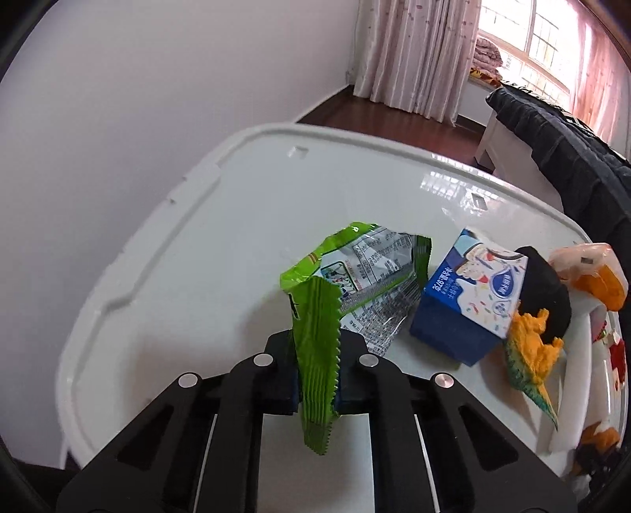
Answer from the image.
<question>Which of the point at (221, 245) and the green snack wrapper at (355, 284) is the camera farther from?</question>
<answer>The point at (221, 245).</answer>
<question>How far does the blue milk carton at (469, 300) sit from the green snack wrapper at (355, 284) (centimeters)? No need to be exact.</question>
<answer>6 centimetres.</answer>
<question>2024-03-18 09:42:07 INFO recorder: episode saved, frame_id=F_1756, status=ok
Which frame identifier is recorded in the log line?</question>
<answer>F_1756</answer>
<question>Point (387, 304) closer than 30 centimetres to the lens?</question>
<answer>Yep.</answer>
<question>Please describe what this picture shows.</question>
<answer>A black gripper holds a crumpled packet over a white surface with a small carton and other items at its right side, in a room with curtains and a window in the background.</answer>
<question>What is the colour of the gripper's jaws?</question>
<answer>The gripper's jaws are black.</answer>
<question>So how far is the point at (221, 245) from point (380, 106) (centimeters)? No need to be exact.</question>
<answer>185 centimetres.</answer>
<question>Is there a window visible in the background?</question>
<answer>Yes, there is.</answer>
